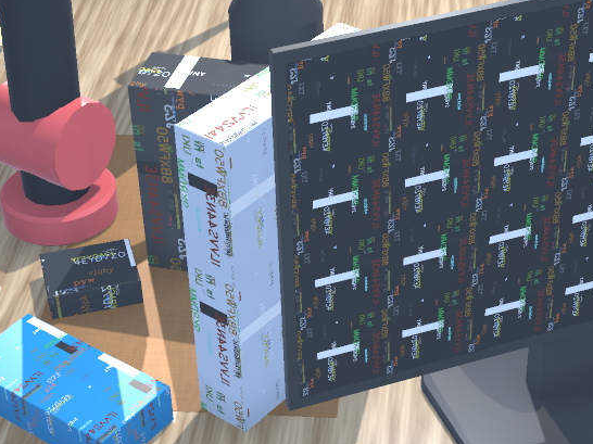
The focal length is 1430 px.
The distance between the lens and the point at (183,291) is 136.4 cm.
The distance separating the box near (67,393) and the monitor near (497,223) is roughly 39.0 cm.
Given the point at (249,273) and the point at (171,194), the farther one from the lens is the point at (171,194).
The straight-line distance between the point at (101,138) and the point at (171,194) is 12.0 cm.
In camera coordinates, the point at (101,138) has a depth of 141.2 cm.
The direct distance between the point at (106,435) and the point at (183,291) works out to 24.5 cm.
